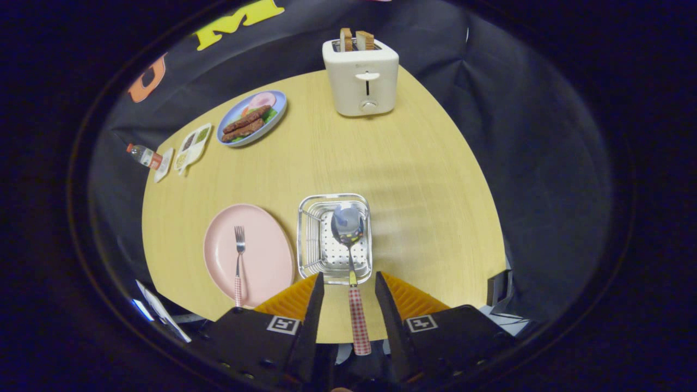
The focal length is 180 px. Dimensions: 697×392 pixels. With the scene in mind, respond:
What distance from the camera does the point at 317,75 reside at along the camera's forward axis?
39.0 cm

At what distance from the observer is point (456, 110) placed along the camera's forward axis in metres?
0.688

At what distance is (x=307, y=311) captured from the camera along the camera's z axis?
0.081 meters

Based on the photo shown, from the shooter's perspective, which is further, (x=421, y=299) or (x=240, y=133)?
(x=240, y=133)

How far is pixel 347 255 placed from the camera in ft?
0.794

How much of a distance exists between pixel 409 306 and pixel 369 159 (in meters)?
0.264

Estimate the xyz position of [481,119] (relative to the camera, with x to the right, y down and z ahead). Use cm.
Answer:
(61.3, -44.2, 57.3)

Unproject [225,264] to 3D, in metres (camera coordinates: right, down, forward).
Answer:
(-0.237, 0.137, 0.238)

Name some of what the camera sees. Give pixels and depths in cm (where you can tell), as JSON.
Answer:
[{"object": "small white sectioned tray", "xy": [191, 145]}, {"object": "white two-slot toaster", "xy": [361, 77], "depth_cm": 21.0}, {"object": "table", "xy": [424, 179], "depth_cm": 28.3}, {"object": "square wire cutlery holder", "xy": [318, 240]}, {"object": "round pink plate", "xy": [261, 256], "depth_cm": 24.5}]

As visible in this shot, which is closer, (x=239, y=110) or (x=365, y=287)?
(x=365, y=287)

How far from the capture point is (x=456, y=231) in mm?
253

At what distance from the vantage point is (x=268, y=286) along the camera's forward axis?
22.8cm

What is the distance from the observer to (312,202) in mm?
276

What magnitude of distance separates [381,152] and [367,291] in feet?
0.876

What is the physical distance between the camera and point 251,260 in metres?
0.244

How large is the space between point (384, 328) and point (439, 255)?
16.4 centimetres

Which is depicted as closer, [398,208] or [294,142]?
[398,208]

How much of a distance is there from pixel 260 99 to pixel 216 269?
47.4cm
